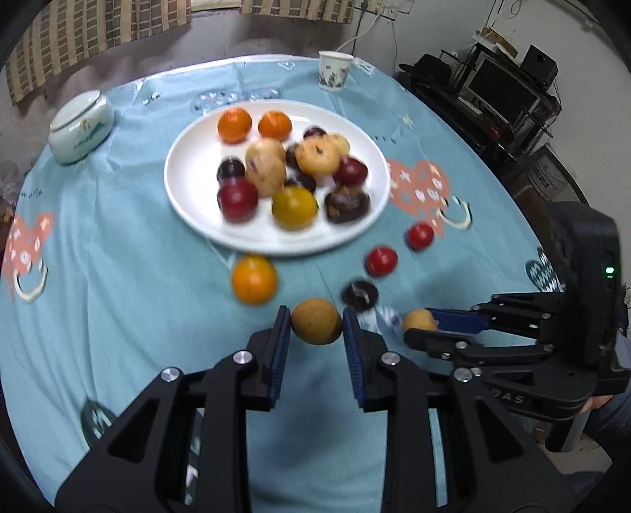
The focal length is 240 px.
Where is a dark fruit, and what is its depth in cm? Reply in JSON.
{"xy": [360, 294], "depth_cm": 20.0}
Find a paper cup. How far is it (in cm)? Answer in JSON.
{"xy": [334, 71], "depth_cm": 38.5}
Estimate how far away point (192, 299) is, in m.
0.185
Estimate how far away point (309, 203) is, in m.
0.211
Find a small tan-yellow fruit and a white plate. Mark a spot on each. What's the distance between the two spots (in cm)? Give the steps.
Small tan-yellow fruit: pixel (316, 322), depth: about 11.6 cm
White plate: pixel (189, 174), depth: about 23.5 cm
Difference across the image: about 18.5 cm
Depth difference = 23.5 - 11.6 = 11.9 cm
Straight-line distance = sqrt(difference across the image^2 + depth difference^2) = sqrt(18.5^2 + 11.9^2) = 22.0 cm
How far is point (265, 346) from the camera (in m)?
0.091
